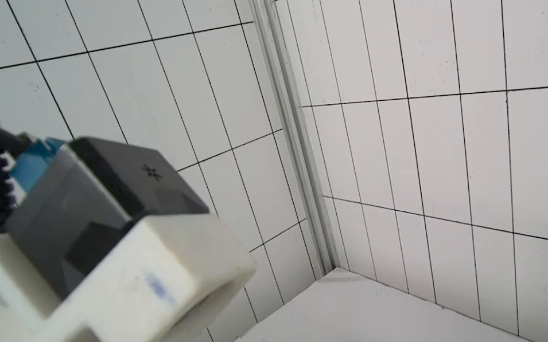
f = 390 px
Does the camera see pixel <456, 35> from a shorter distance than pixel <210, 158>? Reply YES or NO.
YES

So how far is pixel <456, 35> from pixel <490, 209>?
about 198 mm

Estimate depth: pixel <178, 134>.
about 637 mm

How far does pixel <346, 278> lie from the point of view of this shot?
about 694 mm

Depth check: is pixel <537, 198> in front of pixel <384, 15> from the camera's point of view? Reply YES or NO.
YES

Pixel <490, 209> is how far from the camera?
about 434 mm

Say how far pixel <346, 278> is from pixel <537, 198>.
about 389 mm

